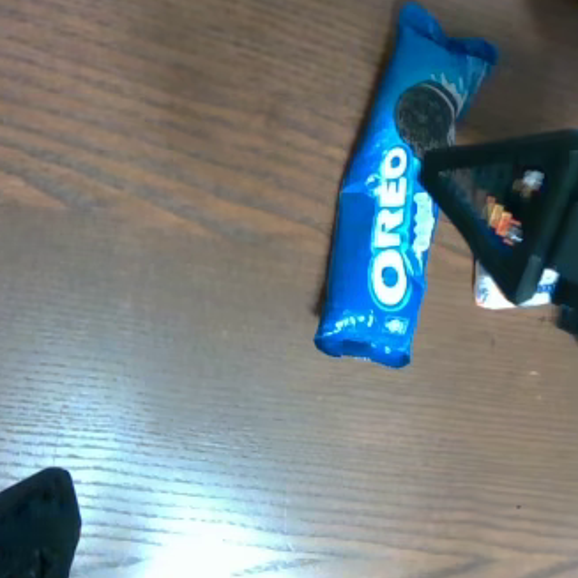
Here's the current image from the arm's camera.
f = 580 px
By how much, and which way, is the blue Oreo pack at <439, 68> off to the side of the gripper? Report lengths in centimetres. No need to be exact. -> Right by 5cm
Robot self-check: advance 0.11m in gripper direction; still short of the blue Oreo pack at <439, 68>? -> Yes
